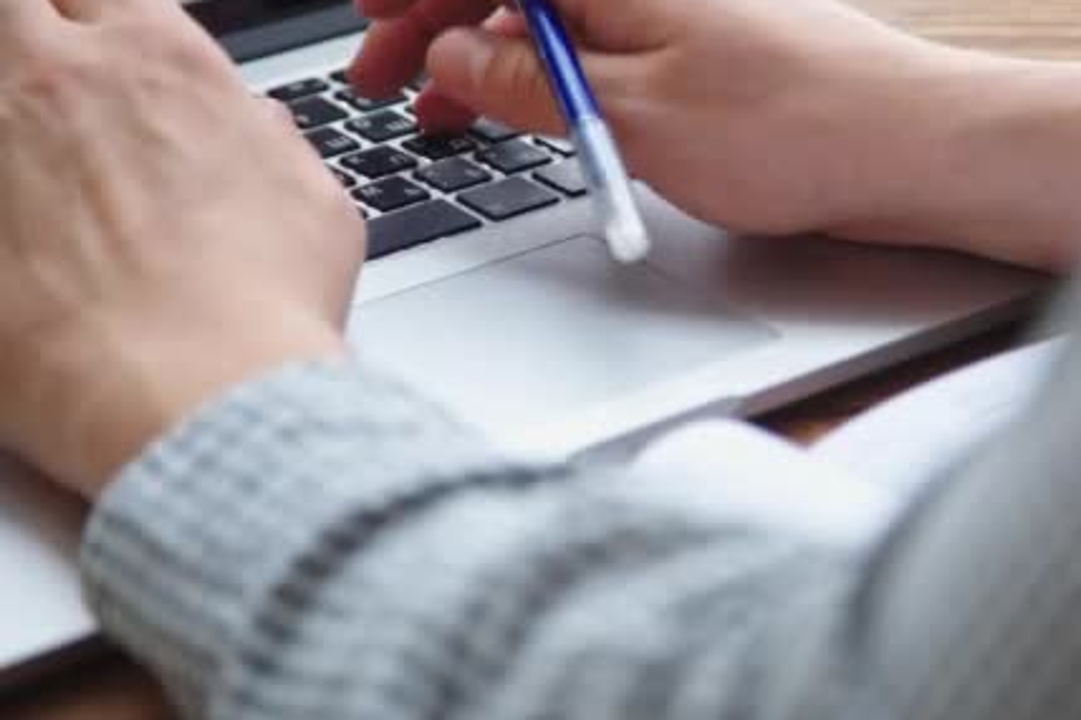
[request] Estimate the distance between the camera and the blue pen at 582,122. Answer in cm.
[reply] About 71 centimeters.
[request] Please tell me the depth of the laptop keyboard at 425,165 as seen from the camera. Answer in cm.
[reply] About 79 centimeters.
